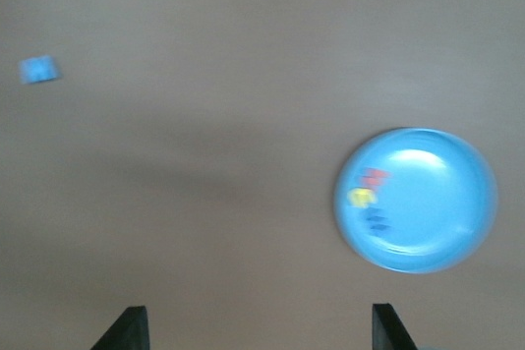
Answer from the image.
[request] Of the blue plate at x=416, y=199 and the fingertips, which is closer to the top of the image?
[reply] The blue plate at x=416, y=199 is closer to the top edge than the fingertips.
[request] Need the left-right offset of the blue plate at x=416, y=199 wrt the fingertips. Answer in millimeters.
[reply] 192 millimeters to the right or so.
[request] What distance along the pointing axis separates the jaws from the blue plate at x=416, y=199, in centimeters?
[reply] Still 35.4 centimeters.
